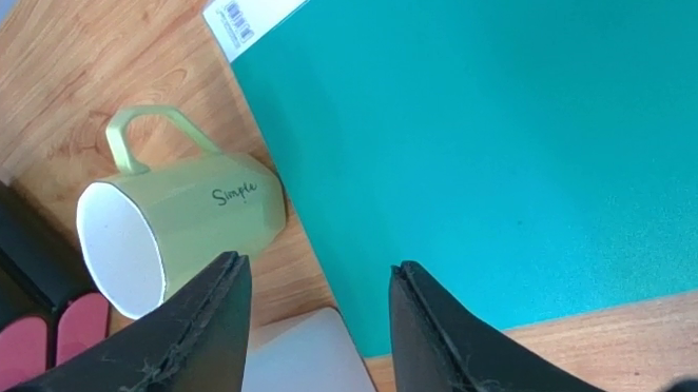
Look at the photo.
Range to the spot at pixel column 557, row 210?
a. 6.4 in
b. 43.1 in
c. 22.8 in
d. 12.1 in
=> d.
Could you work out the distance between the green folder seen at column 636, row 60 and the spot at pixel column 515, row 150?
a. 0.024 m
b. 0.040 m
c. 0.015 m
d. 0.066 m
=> d.
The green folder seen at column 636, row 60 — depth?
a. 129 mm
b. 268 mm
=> b.
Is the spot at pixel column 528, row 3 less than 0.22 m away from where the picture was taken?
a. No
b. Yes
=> a.
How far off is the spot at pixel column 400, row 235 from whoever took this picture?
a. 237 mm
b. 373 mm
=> b.
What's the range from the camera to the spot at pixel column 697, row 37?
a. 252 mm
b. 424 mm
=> a.
